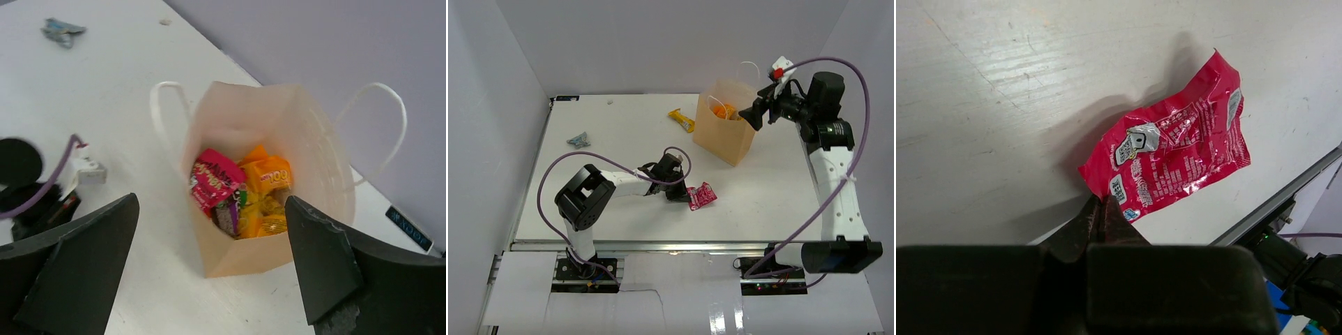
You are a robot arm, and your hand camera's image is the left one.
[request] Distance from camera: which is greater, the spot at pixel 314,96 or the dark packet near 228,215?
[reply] The spot at pixel 314,96
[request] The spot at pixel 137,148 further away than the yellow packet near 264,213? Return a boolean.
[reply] True
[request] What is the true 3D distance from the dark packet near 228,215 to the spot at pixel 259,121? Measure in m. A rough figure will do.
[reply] 0.15 m
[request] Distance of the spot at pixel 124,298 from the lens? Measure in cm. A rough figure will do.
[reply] 45 cm
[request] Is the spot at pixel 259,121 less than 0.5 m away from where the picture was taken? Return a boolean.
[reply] True
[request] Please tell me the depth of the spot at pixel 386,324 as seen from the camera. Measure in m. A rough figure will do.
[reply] 0.06 m
